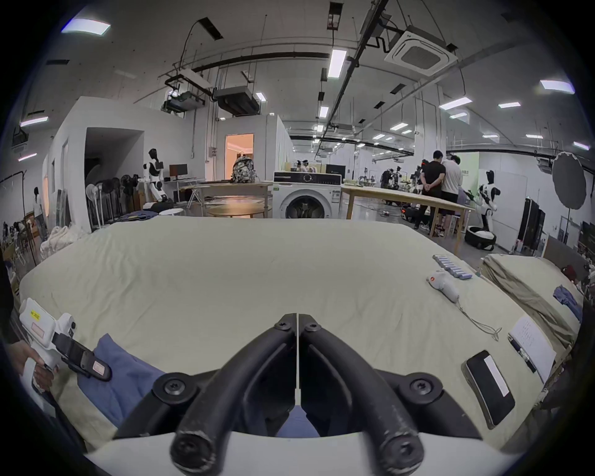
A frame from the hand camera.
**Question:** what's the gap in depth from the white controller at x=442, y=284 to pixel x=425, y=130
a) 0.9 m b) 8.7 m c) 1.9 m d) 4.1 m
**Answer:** d

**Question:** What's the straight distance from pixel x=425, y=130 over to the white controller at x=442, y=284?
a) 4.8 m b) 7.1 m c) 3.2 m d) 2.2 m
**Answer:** b

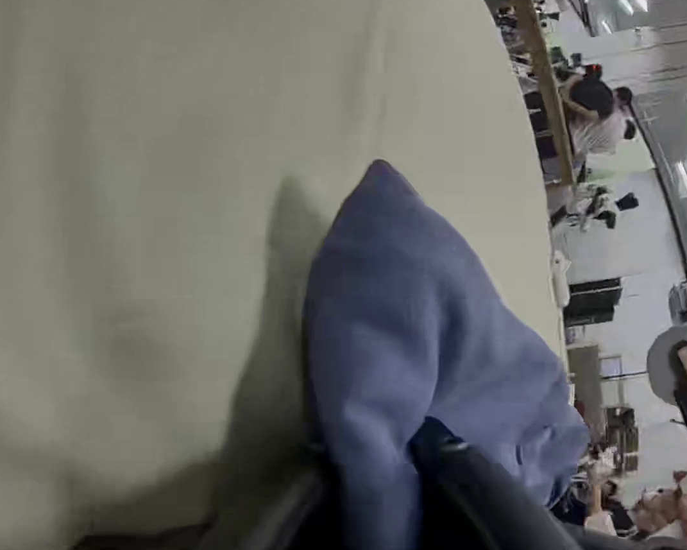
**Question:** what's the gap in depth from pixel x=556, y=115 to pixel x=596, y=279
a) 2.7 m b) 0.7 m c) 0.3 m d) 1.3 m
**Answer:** a

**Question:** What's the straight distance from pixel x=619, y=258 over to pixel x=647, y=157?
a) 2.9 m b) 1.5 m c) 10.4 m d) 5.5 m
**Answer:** b

